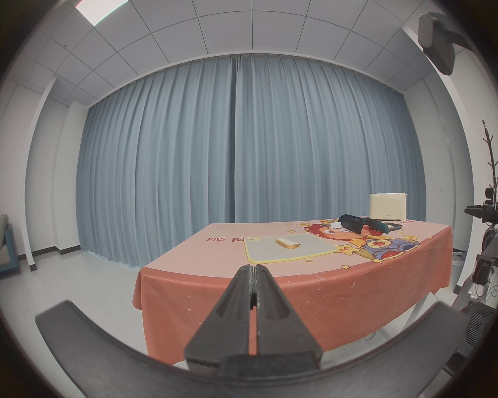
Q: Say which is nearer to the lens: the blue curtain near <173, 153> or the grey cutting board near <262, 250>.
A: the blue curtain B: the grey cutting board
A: B
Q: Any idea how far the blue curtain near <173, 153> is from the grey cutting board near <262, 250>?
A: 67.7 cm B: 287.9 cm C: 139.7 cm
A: C
